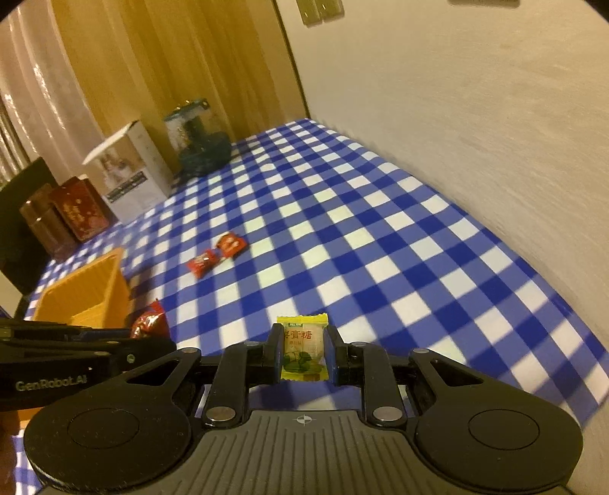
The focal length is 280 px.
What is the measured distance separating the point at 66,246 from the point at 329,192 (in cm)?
67.0

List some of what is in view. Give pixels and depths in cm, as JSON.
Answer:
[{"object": "yellow candy", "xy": [305, 348], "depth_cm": 13.8}]

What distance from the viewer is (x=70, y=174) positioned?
3.919 ft

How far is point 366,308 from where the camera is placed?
0.852 feet

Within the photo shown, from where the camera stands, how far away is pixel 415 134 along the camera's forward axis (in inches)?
13.25

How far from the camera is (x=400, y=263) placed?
0.285 m

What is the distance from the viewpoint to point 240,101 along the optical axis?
62.0 centimetres

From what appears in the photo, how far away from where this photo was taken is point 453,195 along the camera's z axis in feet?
1.060

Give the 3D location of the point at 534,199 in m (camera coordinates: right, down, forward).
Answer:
(0.215, -0.059, 0.195)

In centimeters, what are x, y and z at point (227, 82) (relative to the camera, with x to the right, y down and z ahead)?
(-18.6, -44.2, 57.8)

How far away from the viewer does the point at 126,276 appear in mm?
418

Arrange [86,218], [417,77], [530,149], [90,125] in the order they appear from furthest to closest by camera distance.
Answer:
[90,125] → [86,218] → [417,77] → [530,149]

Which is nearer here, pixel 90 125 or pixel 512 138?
pixel 512 138

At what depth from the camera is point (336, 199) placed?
0.396 meters

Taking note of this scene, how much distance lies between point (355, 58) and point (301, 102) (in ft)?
1.122

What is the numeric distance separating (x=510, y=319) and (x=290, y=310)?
0.214m

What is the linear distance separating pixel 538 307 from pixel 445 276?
0.103 metres

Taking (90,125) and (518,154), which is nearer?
(518,154)
